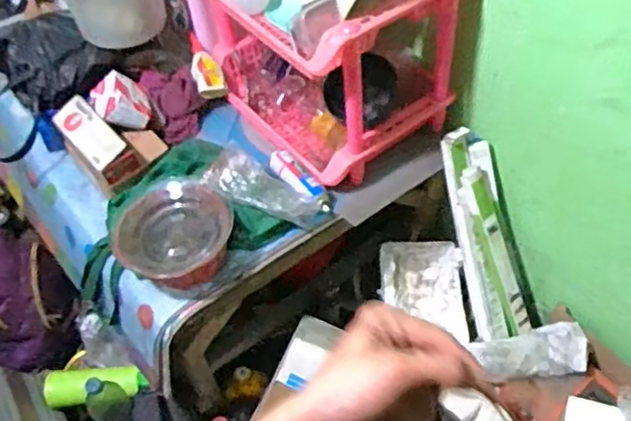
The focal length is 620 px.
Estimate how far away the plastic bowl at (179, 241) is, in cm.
111.9
